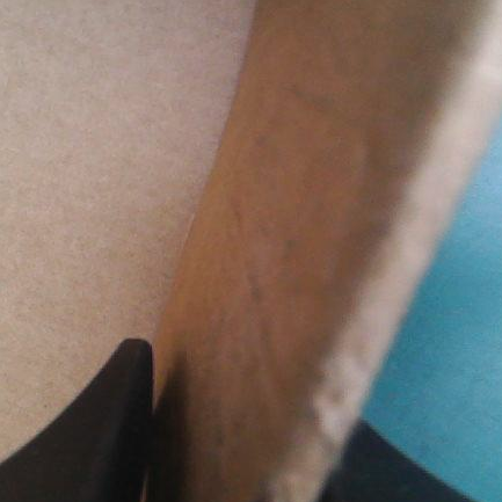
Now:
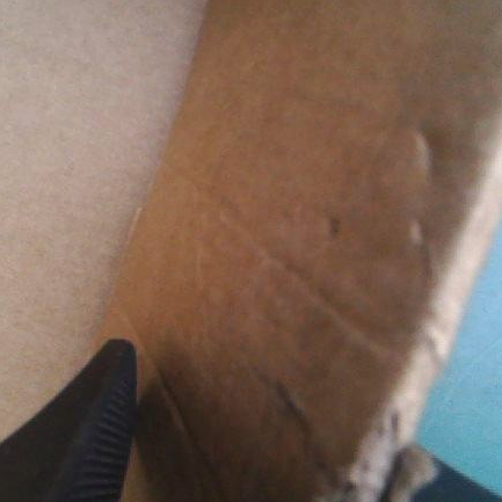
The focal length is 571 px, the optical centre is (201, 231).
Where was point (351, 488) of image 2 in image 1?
on the gripper
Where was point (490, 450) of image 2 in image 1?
[484, 356]
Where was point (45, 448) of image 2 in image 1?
on the gripper
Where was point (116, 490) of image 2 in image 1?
on the gripper
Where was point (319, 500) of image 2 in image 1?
on the gripper
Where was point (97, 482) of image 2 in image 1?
on the gripper
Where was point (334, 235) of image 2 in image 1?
moved
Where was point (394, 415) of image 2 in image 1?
moved
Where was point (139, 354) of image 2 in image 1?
moved
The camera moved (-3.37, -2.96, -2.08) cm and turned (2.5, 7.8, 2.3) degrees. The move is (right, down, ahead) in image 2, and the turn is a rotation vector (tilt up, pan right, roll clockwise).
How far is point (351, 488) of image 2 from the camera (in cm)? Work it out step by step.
Match in image 1: it moves with the camera, so can't triangulate
Depth: about 7.0 cm
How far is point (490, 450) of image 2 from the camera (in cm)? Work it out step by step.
Match in image 1: (484, 356)
Lens distortion: small
With the camera's turn undone = (484, 356) rotated by (-2.5, -7.8, -2.3) degrees = (400, 365)
Shift in x = 400 - 490 = -90 px
Pixels from centre = 400 - 201 = 199 px
Depth = (focal length * move right - pixels from centre * move ahead) / shift = (571 * (-3.37) - 199 * (-2.08)) / (-90) = (-1924.27 - (-413.92)) / (-90) = -1510.35 / (-90) = 16.8 cm
